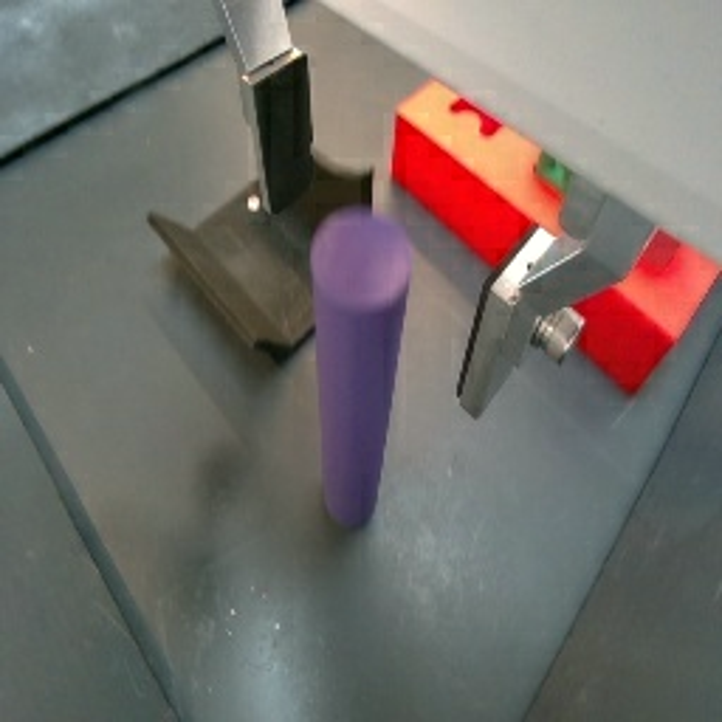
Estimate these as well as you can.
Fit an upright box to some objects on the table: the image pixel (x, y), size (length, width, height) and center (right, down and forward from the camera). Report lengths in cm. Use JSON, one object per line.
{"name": "purple cylinder", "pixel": [359, 260], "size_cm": [3.3, 3.0, 15.0], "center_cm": [-0.3, 1.8, 20.1]}

